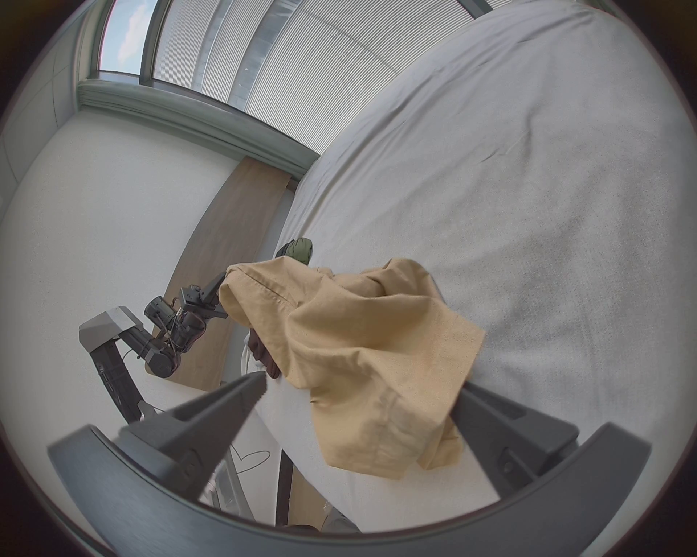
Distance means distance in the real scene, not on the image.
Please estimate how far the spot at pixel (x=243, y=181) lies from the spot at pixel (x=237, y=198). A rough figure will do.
around 0.16 meters

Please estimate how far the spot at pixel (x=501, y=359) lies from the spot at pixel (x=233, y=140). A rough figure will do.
around 1.61 meters

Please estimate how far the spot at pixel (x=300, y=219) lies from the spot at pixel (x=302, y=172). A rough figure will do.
around 0.71 meters

